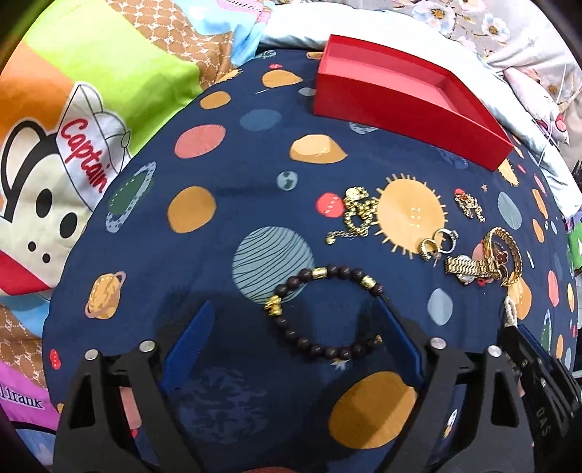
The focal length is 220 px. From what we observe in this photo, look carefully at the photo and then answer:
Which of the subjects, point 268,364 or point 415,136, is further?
point 415,136

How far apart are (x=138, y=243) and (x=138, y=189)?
52mm

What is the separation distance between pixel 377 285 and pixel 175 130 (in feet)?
0.751

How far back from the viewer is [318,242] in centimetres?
13.8

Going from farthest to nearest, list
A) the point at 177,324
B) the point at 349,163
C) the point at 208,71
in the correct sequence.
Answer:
1. the point at 208,71
2. the point at 349,163
3. the point at 177,324

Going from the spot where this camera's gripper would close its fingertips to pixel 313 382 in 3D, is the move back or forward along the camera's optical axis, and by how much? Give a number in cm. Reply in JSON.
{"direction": "back", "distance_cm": 3.0}

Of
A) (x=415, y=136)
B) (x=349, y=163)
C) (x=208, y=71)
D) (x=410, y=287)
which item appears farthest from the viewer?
(x=208, y=71)

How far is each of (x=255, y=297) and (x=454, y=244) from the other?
15.0 centimetres

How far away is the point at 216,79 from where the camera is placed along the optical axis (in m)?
0.255

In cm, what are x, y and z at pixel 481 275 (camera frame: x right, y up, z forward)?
(14.7, -3.0, 12.5)

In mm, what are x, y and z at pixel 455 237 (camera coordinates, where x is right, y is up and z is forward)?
(131, -1, 144)

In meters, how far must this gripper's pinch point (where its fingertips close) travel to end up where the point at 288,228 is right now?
0.041

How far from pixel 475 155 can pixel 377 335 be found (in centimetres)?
23.0

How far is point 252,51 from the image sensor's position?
299 millimetres

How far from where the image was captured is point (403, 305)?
0.121 m

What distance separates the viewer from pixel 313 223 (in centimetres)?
14.3

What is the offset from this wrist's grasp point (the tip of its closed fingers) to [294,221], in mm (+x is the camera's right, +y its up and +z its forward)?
(3, 44, 13)

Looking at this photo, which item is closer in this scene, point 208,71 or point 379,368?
point 379,368

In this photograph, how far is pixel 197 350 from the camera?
0.084 meters

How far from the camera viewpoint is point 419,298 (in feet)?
0.403

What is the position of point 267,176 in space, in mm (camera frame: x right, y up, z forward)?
(-17, 44, 159)

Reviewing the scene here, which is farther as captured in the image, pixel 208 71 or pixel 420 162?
pixel 208 71

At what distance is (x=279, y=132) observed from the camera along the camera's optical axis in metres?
0.185

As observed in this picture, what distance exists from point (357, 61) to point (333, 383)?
44.7 centimetres

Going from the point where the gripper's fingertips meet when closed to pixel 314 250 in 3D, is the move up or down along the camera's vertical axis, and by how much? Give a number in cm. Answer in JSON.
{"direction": "up", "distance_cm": 2.6}

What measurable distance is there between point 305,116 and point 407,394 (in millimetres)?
243

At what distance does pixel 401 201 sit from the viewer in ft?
0.508
